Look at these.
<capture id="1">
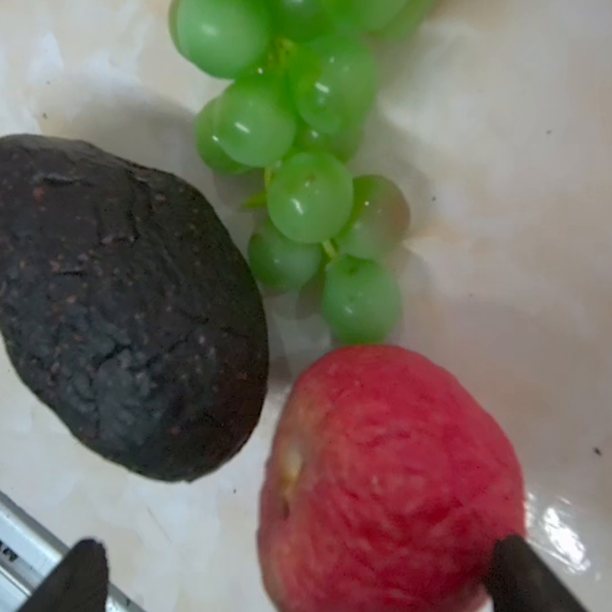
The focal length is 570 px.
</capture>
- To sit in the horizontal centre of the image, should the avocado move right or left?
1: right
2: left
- 1
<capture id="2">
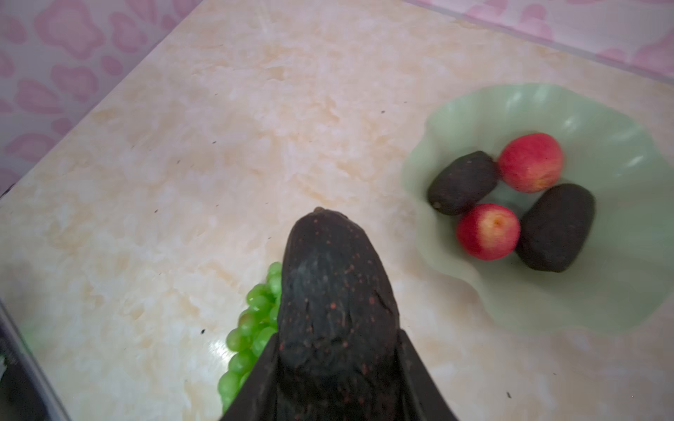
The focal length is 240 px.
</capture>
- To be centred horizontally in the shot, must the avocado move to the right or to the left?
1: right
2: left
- 2
